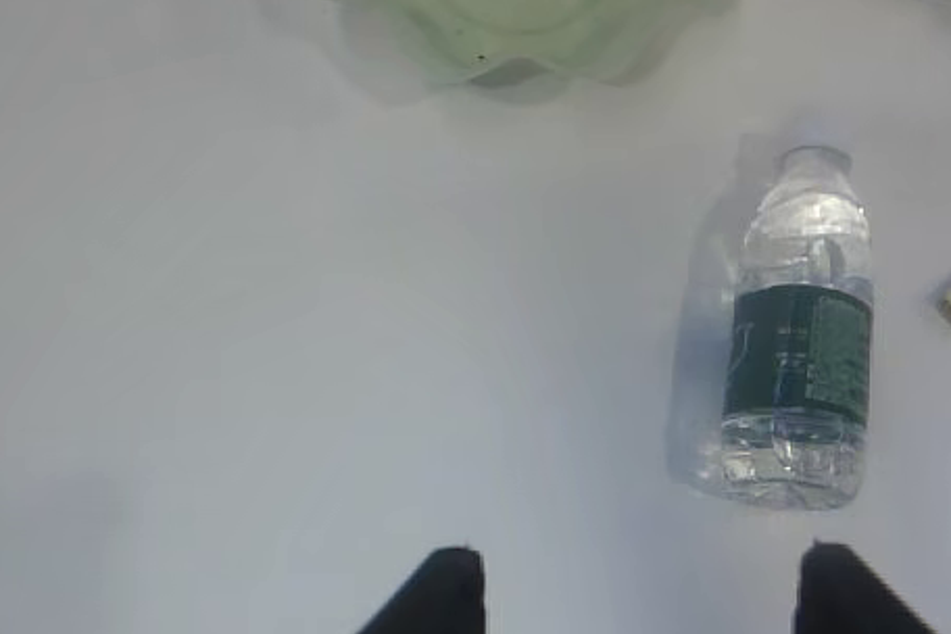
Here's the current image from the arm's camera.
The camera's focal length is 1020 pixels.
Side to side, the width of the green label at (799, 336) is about 5.5 centimetres.
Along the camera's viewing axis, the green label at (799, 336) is 41.3 centimetres out.
